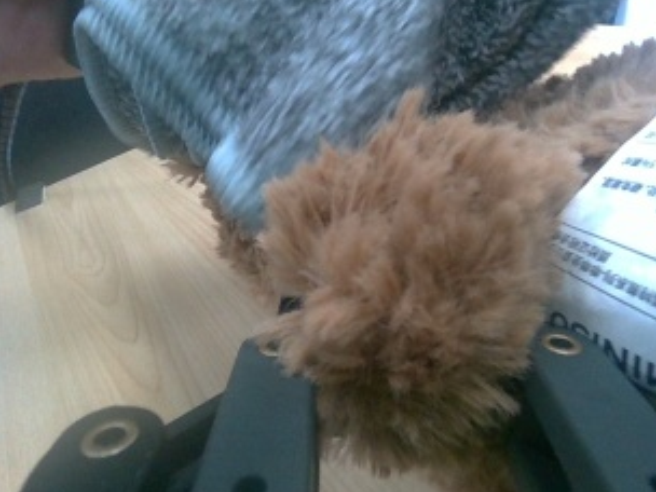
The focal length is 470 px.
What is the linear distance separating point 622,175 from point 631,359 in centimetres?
3.0

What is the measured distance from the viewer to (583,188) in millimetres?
81

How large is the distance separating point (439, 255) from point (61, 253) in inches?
12.49

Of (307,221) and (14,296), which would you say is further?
(14,296)

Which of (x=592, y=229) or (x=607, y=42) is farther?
(x=607, y=42)

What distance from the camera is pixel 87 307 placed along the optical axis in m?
0.26

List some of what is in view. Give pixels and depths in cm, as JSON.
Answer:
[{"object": "garment", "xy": [305, 80], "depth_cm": 11.6}, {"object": "brown furry tuft", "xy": [413, 266], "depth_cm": 6.9}]

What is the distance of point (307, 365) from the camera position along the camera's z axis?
0.07 m

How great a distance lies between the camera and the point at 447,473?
0.231ft

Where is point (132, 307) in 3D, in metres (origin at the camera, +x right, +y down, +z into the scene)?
(-0.104, 0.033, 0.255)

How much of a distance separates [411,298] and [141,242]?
27.5 centimetres

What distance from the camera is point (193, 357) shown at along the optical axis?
0.22 meters

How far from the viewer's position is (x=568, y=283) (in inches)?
3.09

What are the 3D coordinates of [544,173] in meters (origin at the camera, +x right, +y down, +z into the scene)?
(0.036, -0.012, 0.076)

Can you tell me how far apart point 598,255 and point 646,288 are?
0.054 feet

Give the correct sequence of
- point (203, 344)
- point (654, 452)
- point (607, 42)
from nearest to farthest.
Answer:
point (654, 452)
point (203, 344)
point (607, 42)

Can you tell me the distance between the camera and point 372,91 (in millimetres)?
109

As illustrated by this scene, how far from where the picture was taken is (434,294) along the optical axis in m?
0.07
